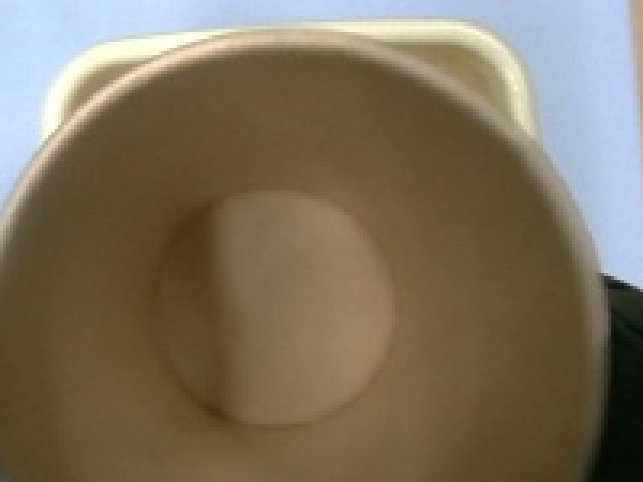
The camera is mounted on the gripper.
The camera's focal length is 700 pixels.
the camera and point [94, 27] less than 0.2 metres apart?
no
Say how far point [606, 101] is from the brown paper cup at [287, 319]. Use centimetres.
32.1 centimetres
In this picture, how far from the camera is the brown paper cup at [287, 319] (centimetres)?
15.6 centimetres
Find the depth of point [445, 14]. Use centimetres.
40.4 centimetres
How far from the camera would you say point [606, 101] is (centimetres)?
41.9 centimetres
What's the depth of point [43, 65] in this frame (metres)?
0.353 metres
